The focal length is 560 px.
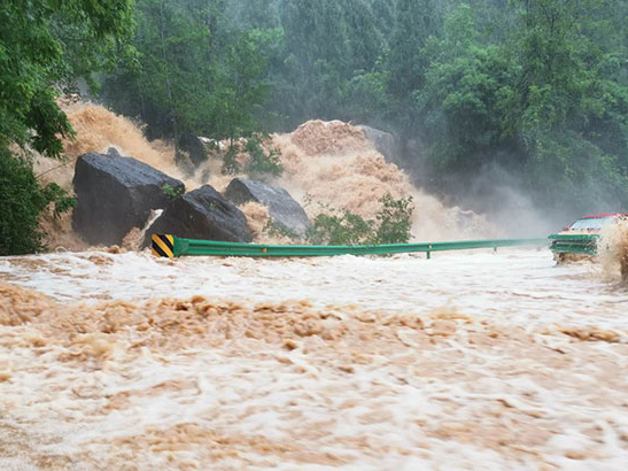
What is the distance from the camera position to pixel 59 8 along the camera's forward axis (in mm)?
9674

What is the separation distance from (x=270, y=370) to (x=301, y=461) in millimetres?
1549

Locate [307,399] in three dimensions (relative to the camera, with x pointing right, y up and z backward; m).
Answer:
(-0.04, -1.02, -3.47)

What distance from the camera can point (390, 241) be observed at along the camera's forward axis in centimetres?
2095

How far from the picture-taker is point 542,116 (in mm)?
33793

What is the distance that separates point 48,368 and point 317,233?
16597 millimetres

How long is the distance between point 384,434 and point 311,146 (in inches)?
1418

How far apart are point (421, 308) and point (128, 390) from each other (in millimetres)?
3620

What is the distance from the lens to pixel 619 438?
2.75m

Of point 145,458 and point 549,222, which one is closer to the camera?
point 145,458

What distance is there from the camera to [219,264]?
11.4m

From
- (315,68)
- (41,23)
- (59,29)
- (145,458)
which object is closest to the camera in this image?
(145,458)

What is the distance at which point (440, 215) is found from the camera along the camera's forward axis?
1420 inches

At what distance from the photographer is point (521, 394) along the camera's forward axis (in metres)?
3.43

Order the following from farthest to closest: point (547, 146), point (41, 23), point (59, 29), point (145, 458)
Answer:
point (547, 146) > point (59, 29) > point (41, 23) > point (145, 458)

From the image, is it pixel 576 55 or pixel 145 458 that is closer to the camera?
pixel 145 458

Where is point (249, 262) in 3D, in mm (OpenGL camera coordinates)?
(-1416, -595, -12304)

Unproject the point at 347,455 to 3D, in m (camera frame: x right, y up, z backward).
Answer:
(0.16, -1.05, -2.66)

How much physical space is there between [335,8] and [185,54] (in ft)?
59.0

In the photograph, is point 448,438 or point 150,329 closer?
point 448,438

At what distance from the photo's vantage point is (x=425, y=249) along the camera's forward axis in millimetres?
16220

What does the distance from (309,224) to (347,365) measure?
19169 mm

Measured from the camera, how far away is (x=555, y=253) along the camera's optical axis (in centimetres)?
1154
